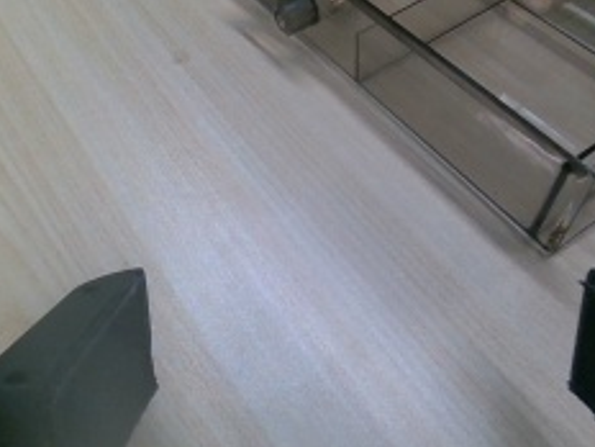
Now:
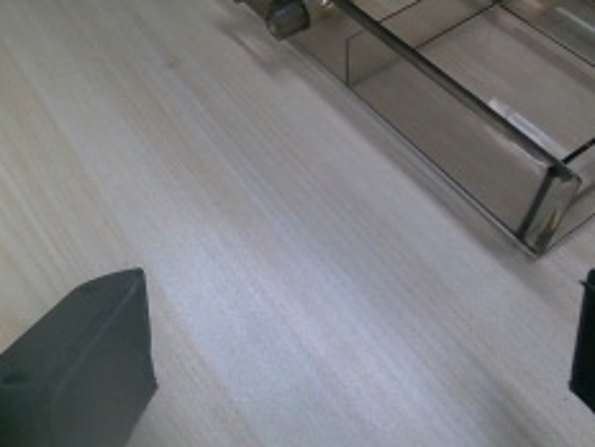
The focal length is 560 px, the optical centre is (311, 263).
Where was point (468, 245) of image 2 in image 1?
[479, 242]
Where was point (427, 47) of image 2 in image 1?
[437, 42]
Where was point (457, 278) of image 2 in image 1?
[469, 276]
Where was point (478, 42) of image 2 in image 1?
[489, 37]
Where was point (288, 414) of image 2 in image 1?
[298, 413]
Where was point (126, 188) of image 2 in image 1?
[135, 184]
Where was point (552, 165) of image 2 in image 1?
[567, 161]
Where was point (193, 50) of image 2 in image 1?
[201, 45]
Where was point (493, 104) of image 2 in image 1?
[505, 99]
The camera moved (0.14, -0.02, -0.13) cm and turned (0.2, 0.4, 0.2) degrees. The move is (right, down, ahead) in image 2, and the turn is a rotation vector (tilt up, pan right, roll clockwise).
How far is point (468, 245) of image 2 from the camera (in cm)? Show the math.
Same point in image 1: (479, 242)
Lens distortion: small
Without the rotation = (479, 242) rotated by (-0.2, -0.4, -0.2) degrees = (475, 243)
Shift in x = 475 - 468 = 7 px, too small to triangulate
Depth by eye: about 14.0 cm
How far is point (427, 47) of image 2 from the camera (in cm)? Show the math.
Same point in image 1: (437, 42)
Lens distortion: small
Without the rotation = (437, 42) rotated by (-0.2, -0.4, -0.2) degrees = (432, 44)
Shift in x = 432 - 427 = 5 px, too small to triangulate
Depth by eye: about 18.1 cm
